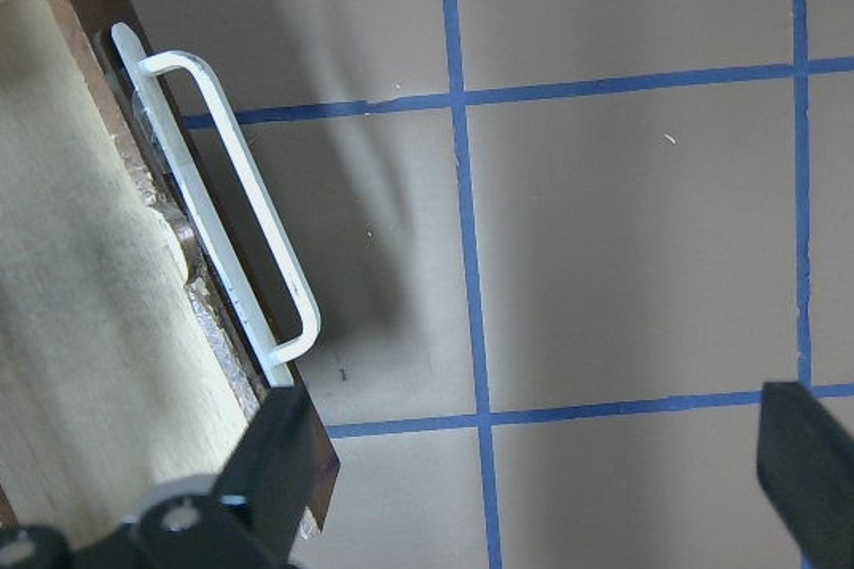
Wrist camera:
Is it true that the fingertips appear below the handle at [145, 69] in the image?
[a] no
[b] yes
b

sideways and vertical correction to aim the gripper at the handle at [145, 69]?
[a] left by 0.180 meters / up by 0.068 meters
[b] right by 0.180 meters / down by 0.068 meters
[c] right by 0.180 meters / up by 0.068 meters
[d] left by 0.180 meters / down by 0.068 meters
a

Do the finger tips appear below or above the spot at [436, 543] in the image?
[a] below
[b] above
b

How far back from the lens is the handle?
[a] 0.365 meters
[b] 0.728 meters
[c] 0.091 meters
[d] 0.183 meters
a

